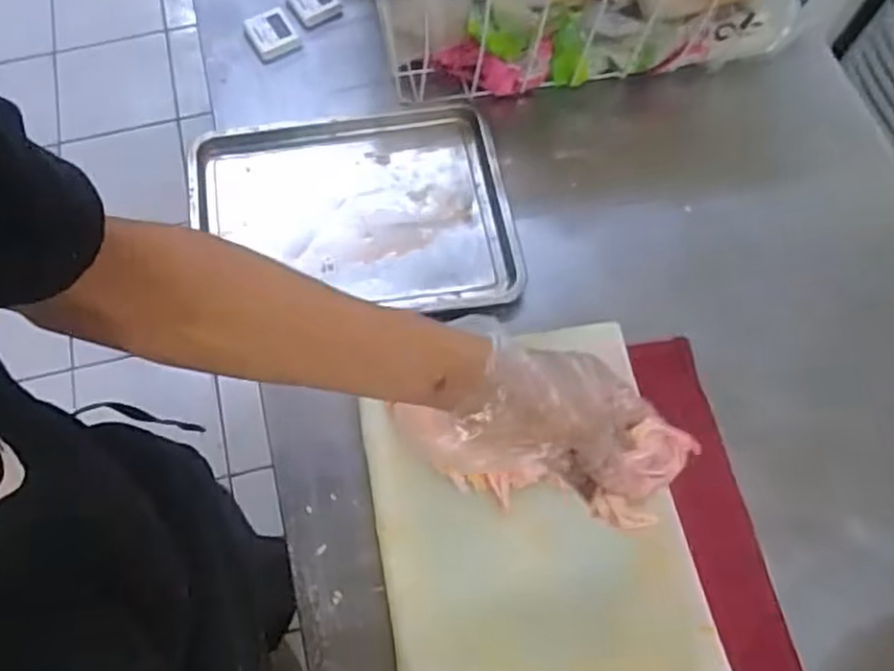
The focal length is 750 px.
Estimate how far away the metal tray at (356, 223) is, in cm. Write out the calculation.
Edge pixels: (192, 223), (504, 184)
True size ~ 32.7 cm
Size in pixels = sqrt((504 - 192)**2 + (223 - 184)**2) = 314 px
Depth = focal length * true size / size in pixels = 750 * 32.7 / 314 = 78.1 cm
